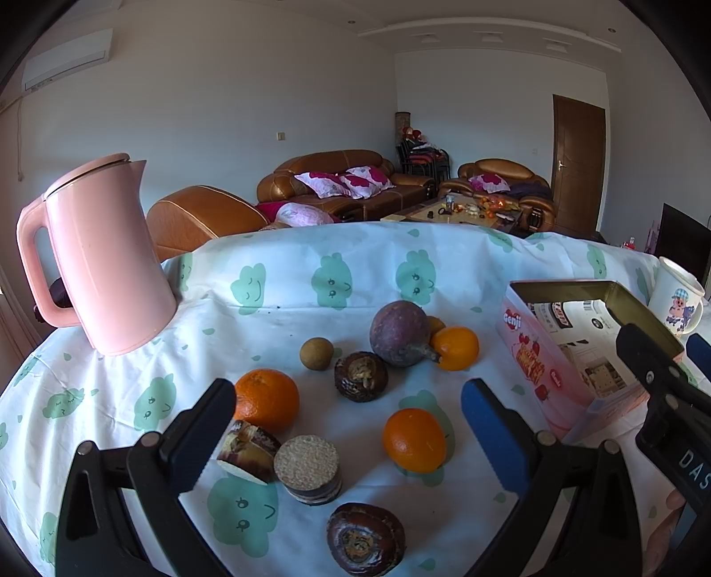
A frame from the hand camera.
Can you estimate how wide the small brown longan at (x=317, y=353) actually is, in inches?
1.0in

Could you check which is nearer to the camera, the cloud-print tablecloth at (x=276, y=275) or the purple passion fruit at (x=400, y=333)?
The purple passion fruit, by the look of it.

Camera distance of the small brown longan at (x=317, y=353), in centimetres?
Looks like 20.6cm.

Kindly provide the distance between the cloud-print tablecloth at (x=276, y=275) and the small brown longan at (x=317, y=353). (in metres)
Around 0.131m, point to point.

